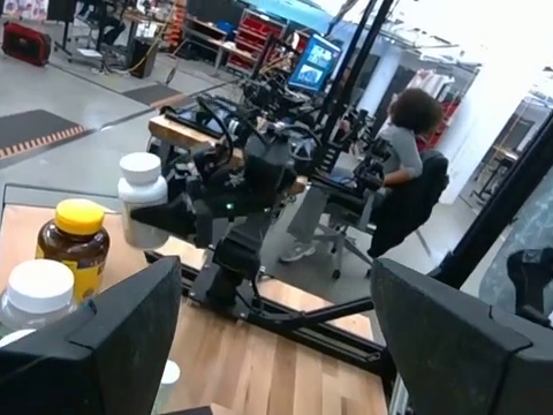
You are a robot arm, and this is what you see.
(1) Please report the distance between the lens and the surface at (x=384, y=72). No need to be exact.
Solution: 4.9 metres
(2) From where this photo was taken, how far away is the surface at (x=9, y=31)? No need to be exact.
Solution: 4.2 metres
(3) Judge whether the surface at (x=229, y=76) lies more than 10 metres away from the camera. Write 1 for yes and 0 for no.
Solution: 0
